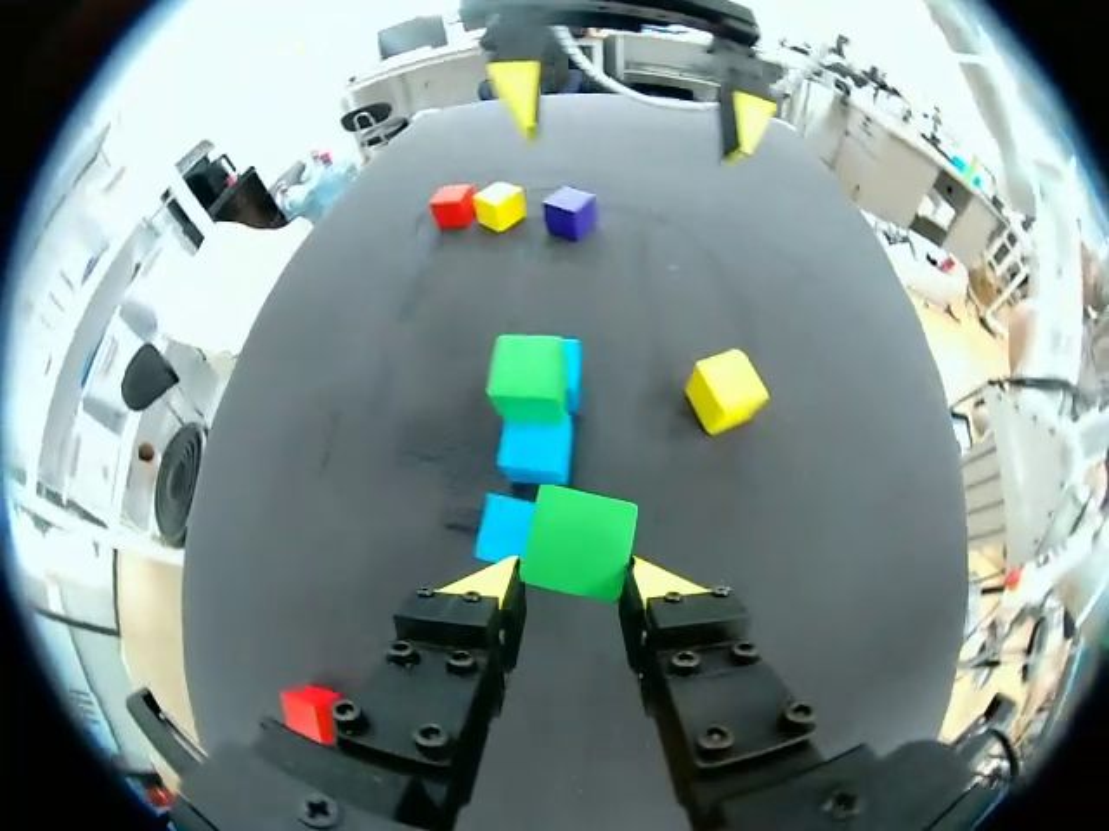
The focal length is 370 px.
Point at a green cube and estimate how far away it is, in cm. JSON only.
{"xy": [583, 532], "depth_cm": 10.5}
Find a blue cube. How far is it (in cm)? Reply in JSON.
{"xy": [532, 457], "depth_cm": 16.9}
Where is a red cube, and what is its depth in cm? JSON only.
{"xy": [453, 203], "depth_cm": 26.0}
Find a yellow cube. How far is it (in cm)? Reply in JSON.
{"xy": [498, 203], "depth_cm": 25.0}
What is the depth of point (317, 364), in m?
0.237
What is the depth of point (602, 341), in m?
0.228
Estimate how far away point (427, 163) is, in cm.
35.2
